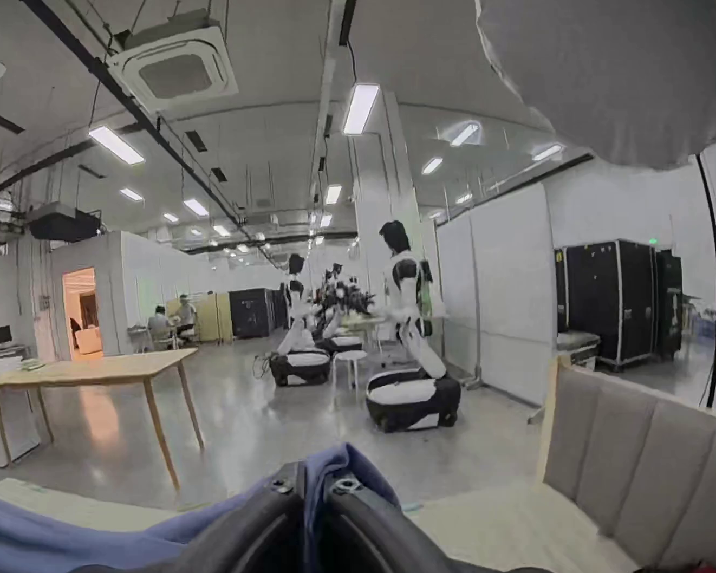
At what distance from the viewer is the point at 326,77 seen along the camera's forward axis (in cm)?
385.5

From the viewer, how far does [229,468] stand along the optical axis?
1596 mm

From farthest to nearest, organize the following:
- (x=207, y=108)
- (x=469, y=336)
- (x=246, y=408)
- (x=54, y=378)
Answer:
(x=207, y=108)
(x=469, y=336)
(x=246, y=408)
(x=54, y=378)

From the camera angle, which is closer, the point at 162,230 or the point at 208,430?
the point at 208,430

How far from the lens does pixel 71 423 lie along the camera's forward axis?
6.845 ft

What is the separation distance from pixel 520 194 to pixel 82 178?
30.502ft

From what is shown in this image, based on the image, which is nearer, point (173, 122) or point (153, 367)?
point (153, 367)

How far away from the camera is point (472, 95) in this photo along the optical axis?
18.556ft

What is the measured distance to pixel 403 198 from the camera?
5762 millimetres

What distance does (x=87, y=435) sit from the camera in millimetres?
1888

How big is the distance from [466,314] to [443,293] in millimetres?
593

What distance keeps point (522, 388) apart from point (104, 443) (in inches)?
146.50

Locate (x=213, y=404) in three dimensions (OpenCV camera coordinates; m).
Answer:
(-1.550, 1.248, 2.865)

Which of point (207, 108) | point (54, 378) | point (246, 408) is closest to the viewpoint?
point (54, 378)

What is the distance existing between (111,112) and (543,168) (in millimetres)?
9307

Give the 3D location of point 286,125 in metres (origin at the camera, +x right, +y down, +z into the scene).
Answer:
(-1.514, -3.764, 6.436)

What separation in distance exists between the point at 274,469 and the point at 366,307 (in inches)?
47.23

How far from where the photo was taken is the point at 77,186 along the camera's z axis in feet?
17.703

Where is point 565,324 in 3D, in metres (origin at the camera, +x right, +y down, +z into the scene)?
(2.793, 0.382, 3.548)

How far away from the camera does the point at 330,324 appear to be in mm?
4809

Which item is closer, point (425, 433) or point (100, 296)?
point (425, 433)

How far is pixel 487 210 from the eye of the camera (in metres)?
2.708

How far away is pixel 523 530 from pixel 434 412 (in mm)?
1565
